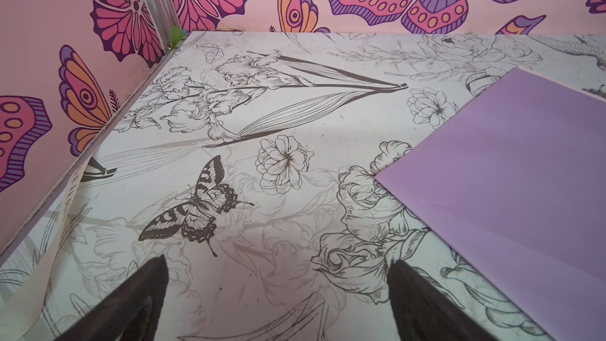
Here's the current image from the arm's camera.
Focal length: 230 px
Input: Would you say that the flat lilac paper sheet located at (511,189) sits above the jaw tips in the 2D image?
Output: Yes.
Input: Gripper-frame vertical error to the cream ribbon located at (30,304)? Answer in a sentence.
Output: According to the wrist camera, the cream ribbon located at (30,304) sits relative to the claw's center line at 7.6 centimetres down.
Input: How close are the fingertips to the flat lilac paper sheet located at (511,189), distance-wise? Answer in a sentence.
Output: The straight-line distance between the gripper tips and the flat lilac paper sheet located at (511,189) is 21.5 centimetres.
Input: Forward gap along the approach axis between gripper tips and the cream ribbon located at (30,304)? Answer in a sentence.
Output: The approach depth from the fingertips to the cream ribbon located at (30,304) is about 3.4 centimetres.
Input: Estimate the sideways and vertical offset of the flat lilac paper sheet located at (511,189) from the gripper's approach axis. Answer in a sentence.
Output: To center the flat lilac paper sheet located at (511,189) on the tool axis, the gripper moves 19.4 centimetres to the right and 3.0 centimetres down.
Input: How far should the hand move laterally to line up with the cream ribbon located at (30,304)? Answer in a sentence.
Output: Lining my fingers up with the cream ribbon located at (30,304) takes a sideways move of 16.5 centimetres to the left.
